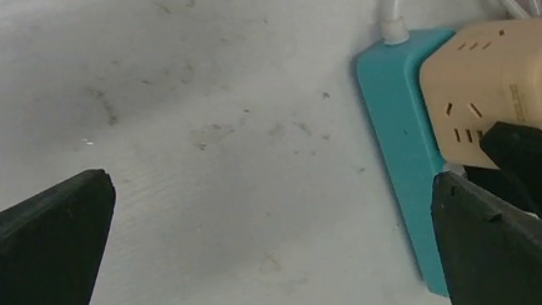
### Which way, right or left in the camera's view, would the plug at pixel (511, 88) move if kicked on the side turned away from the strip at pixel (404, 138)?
Left

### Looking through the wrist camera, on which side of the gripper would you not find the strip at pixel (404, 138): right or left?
Left

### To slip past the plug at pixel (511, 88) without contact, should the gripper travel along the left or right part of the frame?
Left

